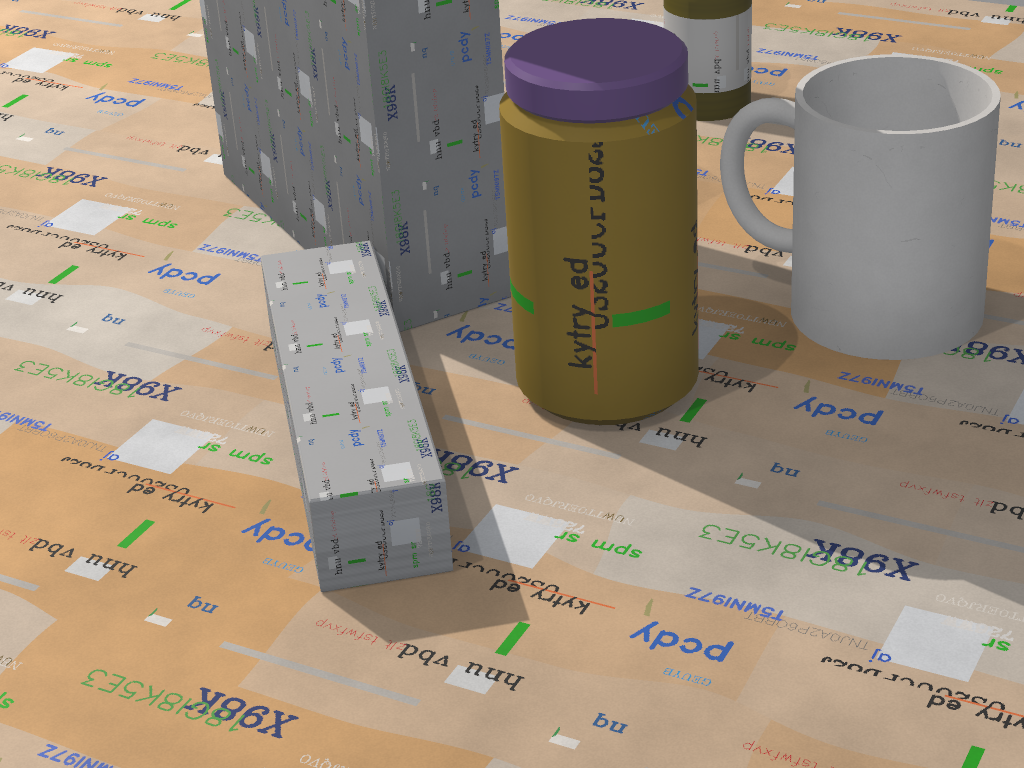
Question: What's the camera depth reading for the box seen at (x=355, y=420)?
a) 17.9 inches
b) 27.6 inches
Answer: b)

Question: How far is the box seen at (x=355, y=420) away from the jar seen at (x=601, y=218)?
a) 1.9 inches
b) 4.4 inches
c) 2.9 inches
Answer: b)

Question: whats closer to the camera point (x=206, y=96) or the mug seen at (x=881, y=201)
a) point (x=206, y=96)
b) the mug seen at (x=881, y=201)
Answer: b)

